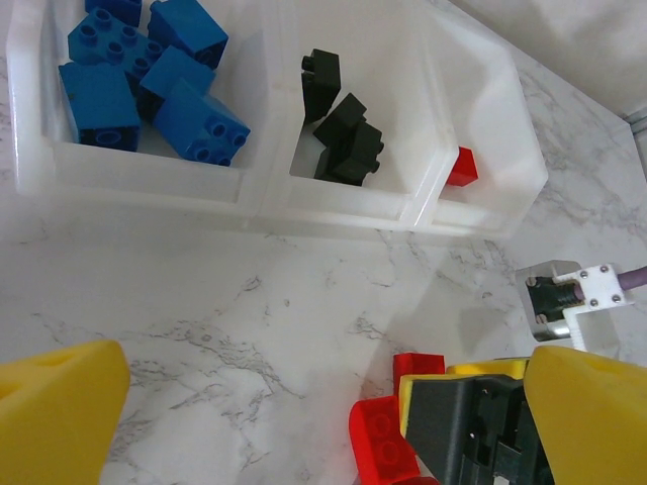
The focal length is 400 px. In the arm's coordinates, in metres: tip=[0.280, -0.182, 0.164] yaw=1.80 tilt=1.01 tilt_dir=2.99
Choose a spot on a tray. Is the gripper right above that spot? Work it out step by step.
Tray: pixel (152, 180)
Going straight down, the gripper lands at: (184, 383)
Gap right in the image ≈ -0.039 m
Gap up in the image ≈ 0.098 m
Image right, in the arm's axes = (cos(yaw), sin(yaw)) = (cos(1.80), sin(1.80)) = (-0.227, 0.974)
Image up, in the arm's axes = (-sin(yaw), cos(yaw)) = (-0.974, -0.227)
Move = gap right × image right + gap up × image up = -0.039 × (-0.227, 0.974) + 0.098 × (-0.974, -0.227) = (-0.087, -0.060) m
New position = tip + move = (0.280, -0.182) + (-0.087, -0.060) = (0.193, -0.242) m
Length of the move = √((-0.087)² + (-0.060)²) = 0.106 m
Lined up (within 0.02 m)? 0.106 ≥ 0.02, so no
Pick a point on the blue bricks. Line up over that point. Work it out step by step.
Blue bricks: pixel (152, 81)
Going straight down, the gripper lands at: (184, 383)
Gap right in the image ≈ -0.050 m
Gap up in the image ≈ 0.164 m
Image right, in the arm's axes = (cos(yaw), sin(yaw)) = (cos(1.80), sin(1.80)) = (-0.227, 0.974)
Image up, in the arm's axes = (-sin(yaw), cos(yaw)) = (-0.974, -0.227)
Move = gap right × image right + gap up × image up = -0.050 × (-0.227, 0.974) + 0.164 × (-0.974, -0.227) = (-0.148, -0.086) m
New position = tip + move = (0.280, -0.182) + (-0.148, -0.086) = (0.132, -0.268) m
Length of the move = √((-0.148)² + (-0.086)²) = 0.171 m
Already lined up (within 0.02 m)? 0.171 ≥ 0.02, so no
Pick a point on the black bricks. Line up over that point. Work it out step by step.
Black bricks: pixel (344, 126)
Going straight down, the gripper lands at: (184, 383)
Gap right in the image ≈ 0.083 m
Gap up in the image ≈ 0.182 m
Image right, in the arm's axes = (cos(yaw), sin(yaw)) = (cos(1.80), sin(1.80)) = (-0.227, 0.974)
Image up, in the arm's axes = (-sin(yaw), cos(yaw)) = (-0.974, -0.227)
Move = gap right × image right + gap up × image up = 0.083 × (-0.227, 0.974) + 0.182 × (-0.974, -0.227) = (-0.196, 0.040) m
New position = tip + move = (0.280, -0.182) + (-0.196, 0.040) = (0.084, -0.142) m
Length of the move = √((-0.196)² + 0.040²) = 0.200 m
Already lined up (within 0.02 m)? 0.200 ≥ 0.02, so no
